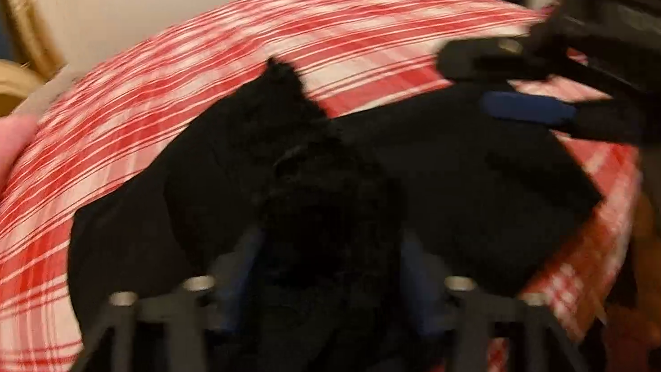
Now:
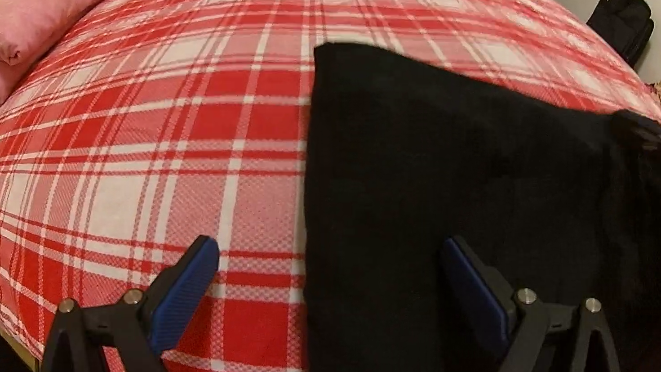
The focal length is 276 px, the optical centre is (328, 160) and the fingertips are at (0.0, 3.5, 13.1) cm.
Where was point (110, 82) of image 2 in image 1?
[43, 229]
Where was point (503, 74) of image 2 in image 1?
[325, 94]
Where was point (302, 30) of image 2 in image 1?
[159, 137]
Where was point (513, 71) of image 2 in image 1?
[340, 84]
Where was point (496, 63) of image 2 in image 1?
[321, 86]
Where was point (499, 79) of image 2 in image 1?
[320, 101]
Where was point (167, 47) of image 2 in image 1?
[73, 188]
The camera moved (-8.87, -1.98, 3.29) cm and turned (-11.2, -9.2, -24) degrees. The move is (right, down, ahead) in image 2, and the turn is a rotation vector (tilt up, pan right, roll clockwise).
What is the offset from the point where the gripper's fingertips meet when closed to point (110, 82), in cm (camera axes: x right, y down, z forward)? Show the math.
Same point in image 1: (43, 229)
Lens distortion: too large to triangulate
Depth by eye ≈ 20.4 cm
Right of the camera ≈ -21.8 cm
Down from the camera ≈ -7.8 cm
Offset = (right, down, depth) - fingertips = (-21.8, -7.8, 20.4) - (0.0, 3.5, 13.1) = (-21.8, -11.3, 7.3) cm
If I closed now, would that point be between the fingertips? no
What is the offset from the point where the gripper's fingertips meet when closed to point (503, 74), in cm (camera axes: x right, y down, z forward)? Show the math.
Same point in image 1: (325, 94)
Lens distortion: too large to triangulate
Depth by eye ≈ 21.6 cm
Right of the camera ≈ 16.7 cm
Down from the camera ≈ -8.2 cm
Offset = (right, down, depth) - fingertips = (16.7, -8.2, 21.6) - (0.0, 3.5, 13.1) = (16.7, -11.7, 8.5) cm
If I closed now, would that point be between the fingertips? no
